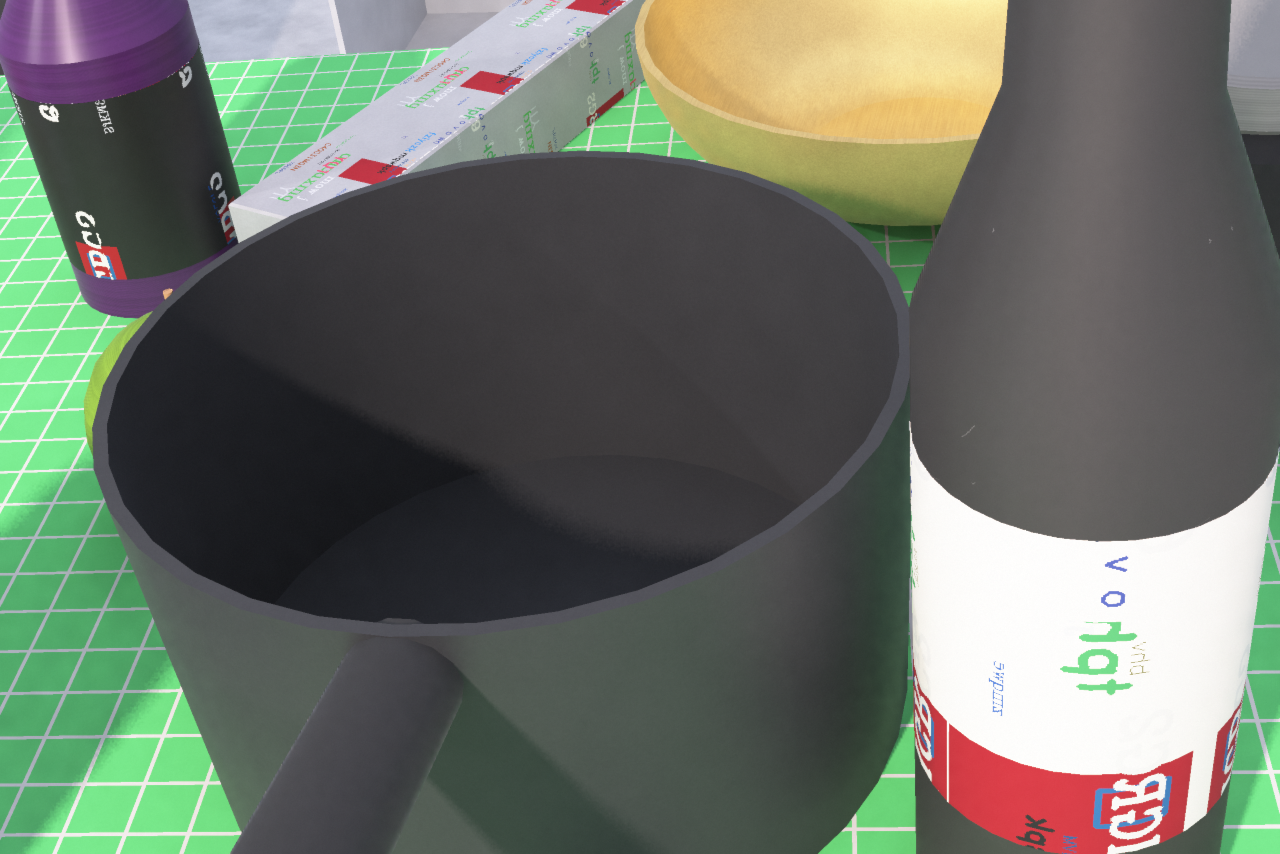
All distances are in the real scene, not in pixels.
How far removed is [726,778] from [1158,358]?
12.8cm

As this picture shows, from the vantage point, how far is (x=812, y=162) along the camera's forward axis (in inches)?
20.28

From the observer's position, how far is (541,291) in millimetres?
455

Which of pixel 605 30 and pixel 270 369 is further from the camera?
pixel 605 30

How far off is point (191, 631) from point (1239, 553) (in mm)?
188

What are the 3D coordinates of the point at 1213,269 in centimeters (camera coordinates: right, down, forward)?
(8.3, -2.3, 25.5)

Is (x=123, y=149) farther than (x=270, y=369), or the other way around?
(x=123, y=149)

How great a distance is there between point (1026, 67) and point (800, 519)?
98 millimetres

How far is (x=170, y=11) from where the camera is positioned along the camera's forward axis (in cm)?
53.5

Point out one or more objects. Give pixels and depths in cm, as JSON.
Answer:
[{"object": "pot", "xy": [526, 476], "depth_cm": 48.1}]

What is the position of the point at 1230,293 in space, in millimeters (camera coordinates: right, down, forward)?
(86, -19, 257)

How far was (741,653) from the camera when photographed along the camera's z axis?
12.69 inches

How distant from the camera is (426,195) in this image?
43.5cm

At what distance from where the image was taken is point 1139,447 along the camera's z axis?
26.2 centimetres

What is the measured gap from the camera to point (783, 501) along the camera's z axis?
461mm

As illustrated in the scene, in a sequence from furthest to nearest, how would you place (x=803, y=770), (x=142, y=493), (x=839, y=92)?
(x=839, y=92) > (x=142, y=493) > (x=803, y=770)

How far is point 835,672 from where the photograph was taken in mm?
348

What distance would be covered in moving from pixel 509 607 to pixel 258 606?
133mm
